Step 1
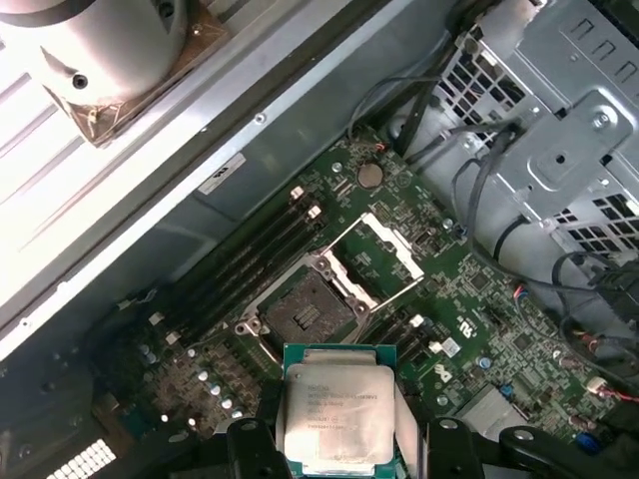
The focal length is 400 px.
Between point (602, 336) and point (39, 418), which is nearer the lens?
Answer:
Point (39, 418)
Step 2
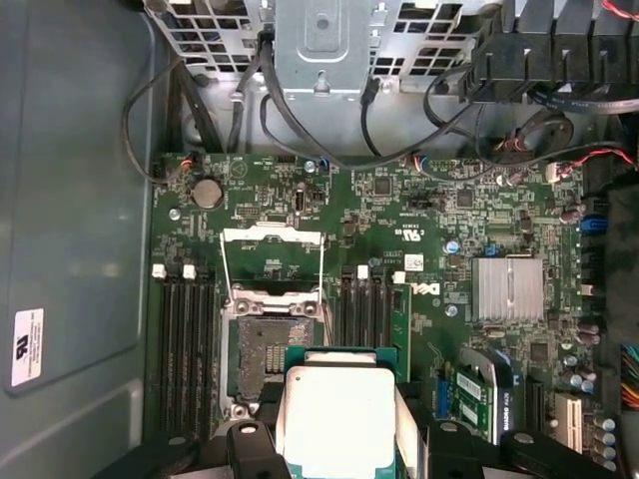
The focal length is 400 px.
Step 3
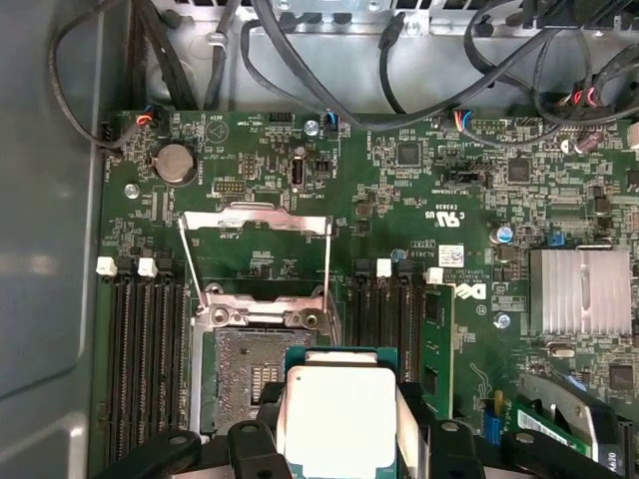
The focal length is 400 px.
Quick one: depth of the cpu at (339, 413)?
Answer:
Around 15.3 cm
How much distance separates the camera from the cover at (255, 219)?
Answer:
Around 20.7 cm
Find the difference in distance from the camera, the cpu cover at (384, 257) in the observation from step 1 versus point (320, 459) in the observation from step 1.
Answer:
Around 16.6 cm
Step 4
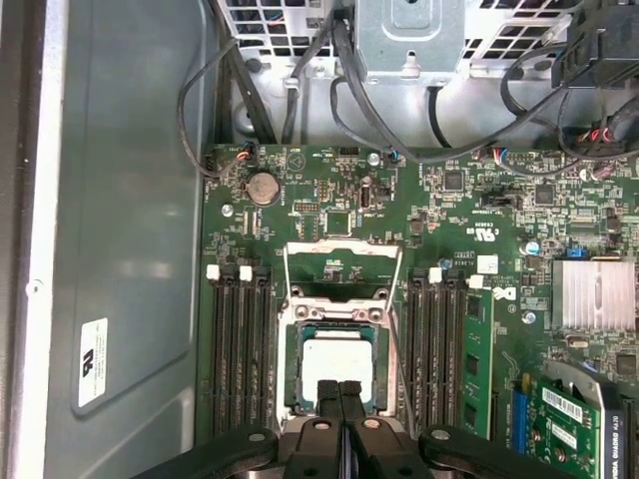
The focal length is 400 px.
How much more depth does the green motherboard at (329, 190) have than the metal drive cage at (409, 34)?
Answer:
Around 8.2 cm
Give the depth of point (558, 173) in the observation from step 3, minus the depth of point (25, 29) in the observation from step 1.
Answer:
-5.9 cm
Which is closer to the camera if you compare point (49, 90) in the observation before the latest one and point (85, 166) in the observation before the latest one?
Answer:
Point (49, 90) in the observation before the latest one
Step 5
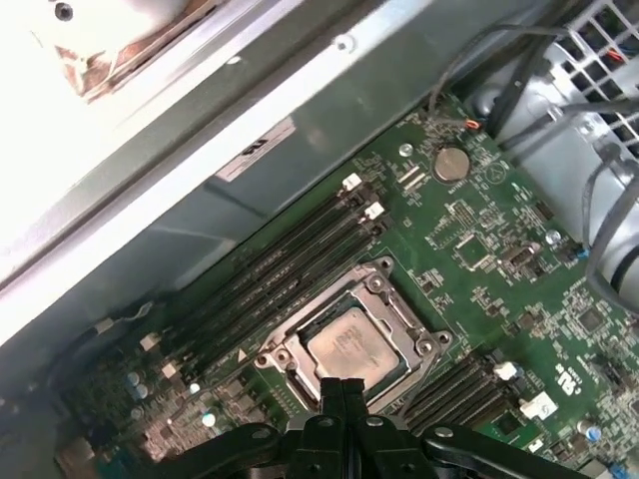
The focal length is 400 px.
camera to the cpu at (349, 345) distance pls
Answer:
Around 22.8 cm
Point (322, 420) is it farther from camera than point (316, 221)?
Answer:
Nope
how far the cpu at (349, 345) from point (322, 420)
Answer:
Around 11.7 cm
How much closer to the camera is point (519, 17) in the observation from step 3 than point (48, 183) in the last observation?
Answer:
5.0 cm
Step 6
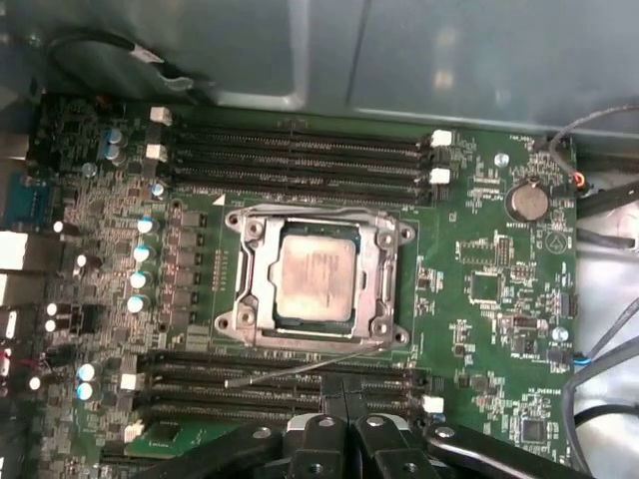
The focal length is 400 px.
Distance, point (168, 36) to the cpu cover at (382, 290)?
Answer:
Around 15.5 cm
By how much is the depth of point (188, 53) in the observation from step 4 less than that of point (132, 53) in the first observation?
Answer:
8.1 cm
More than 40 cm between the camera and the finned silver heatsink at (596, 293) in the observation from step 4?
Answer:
Nope
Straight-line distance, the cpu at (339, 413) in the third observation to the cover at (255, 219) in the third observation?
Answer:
Around 10.4 cm
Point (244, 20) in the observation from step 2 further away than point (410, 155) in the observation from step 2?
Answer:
Nope
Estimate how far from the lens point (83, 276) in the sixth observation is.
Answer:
Around 20.9 cm
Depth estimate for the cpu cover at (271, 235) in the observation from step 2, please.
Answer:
Around 27.7 cm
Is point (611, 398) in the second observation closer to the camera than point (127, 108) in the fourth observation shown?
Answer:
Nope
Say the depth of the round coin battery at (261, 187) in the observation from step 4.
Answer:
Around 25.4 cm
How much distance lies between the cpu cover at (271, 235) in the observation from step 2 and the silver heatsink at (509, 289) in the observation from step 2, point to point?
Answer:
Around 16.6 cm
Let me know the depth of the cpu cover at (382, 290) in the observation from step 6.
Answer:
Around 20.7 cm
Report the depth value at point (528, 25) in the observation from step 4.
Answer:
Around 22.4 cm
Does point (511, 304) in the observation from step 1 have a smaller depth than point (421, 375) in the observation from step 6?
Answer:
Nope
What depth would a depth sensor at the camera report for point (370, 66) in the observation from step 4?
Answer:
Around 17.7 cm
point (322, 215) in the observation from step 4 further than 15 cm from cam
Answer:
Yep
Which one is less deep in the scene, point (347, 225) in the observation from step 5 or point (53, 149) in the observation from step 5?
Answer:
Point (347, 225) in the observation from step 5
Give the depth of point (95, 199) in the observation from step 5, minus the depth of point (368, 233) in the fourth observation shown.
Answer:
-16.5 cm
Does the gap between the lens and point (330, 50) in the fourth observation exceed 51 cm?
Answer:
Nope
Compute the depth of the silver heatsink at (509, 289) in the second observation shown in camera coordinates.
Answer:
Around 26.5 cm
